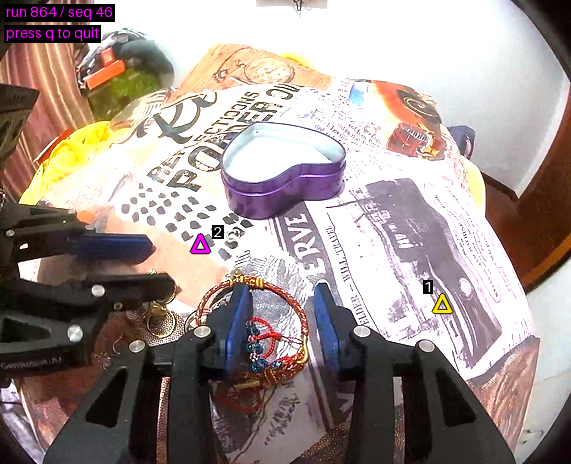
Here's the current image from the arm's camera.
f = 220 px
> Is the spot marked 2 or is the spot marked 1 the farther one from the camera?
spot marked 2
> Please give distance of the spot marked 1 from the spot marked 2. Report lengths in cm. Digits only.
16.5
